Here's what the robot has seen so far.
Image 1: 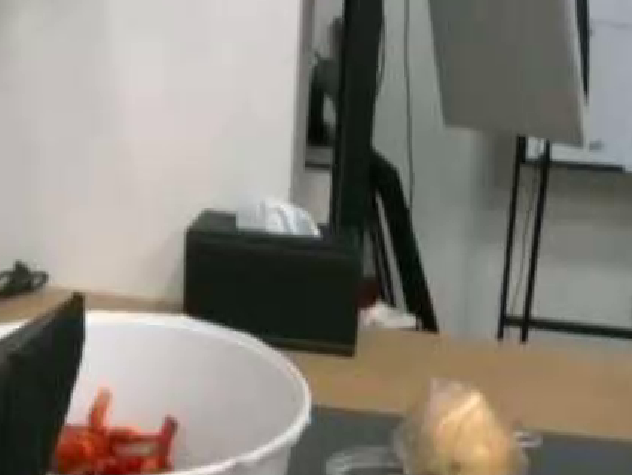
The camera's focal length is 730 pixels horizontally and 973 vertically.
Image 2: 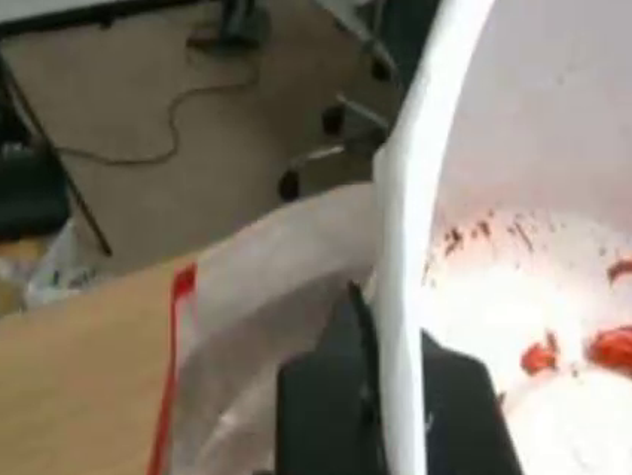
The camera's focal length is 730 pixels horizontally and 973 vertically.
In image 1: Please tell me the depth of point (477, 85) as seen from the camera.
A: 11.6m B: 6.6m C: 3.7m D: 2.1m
D
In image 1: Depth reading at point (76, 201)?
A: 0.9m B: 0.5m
A
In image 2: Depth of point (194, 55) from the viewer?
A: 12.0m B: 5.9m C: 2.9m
C
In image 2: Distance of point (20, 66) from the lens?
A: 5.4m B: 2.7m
B
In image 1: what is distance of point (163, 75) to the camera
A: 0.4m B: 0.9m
B
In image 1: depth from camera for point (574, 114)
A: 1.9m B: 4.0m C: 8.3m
A
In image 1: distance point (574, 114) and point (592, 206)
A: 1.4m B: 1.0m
A
